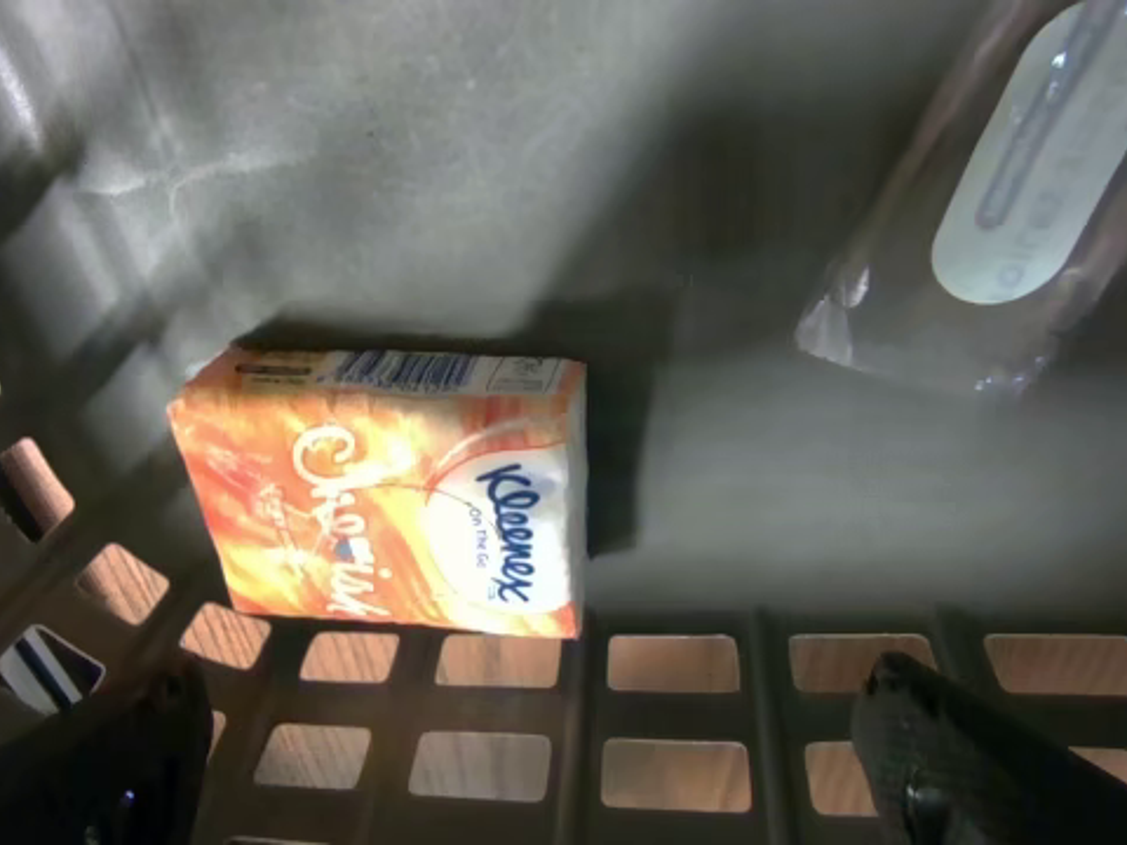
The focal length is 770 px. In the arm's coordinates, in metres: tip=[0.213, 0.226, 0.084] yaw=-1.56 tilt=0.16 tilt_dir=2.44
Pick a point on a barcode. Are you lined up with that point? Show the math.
Barcode: at (390, 372)
Going straight down, the gripper lands at: (550, 487)
Error right in the image: about -0.031 m
Error up in the image: about 0.011 m
Image right, in the arm's axes = (cos(yaw), sin(yaw)) = (cos(-1.56), sin(-1.56)) = (0.011, -1.000)
Image up, in the arm's axes = (-sin(yaw), cos(yaw)) = (1.000, 0.011)
Move = error right * image right + error up * image up = -0.031 * (0.011, -1.000) + 0.011 * (1.000, 0.011) = (0.011, 0.031) m
Target = tip + move = (0.213, 0.226) + (0.011, 0.031) = (0.224, 0.257) m
Length of the move = sqrt(0.011^2 + 0.031^2) = 0.033 m
Lined up (within 0.02 m)? 0.033 >= 0.02, so no
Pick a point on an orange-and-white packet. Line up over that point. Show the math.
Orange-and-white packet: at (386, 465)
Going straight down, the gripper lands at: (550, 487)
Error right in the image: about -0.029 m
Error up in the image: about 0.001 m
Image right, in the arm's axes = (cos(yaw), sin(yaw)) = (cos(-1.56), sin(-1.56)) = (0.011, -1.000)
Image up, in the arm's axes = (-sin(yaw), cos(yaw)) = (1.000, 0.011)
Move = error right * image right + error up * image up = -0.029 * (0.011, -1.000) + 0.001 * (1.000, 0.011) = (0.001, 0.029) m
Target = tip + move = (0.213, 0.226) + (0.001, 0.029) = (0.214, 0.255) m
Length of the move = sqrt(0.001^2 + 0.029^2) = 0.029 m
Lined up already (within 0.02 m)? 0.029 >= 0.02, so no
